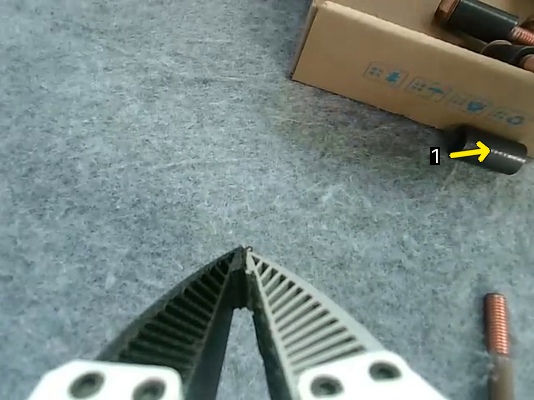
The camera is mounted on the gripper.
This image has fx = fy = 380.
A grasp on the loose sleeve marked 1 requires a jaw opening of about 17 millimetres.
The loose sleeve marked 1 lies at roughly 192 millimetres from the camera.
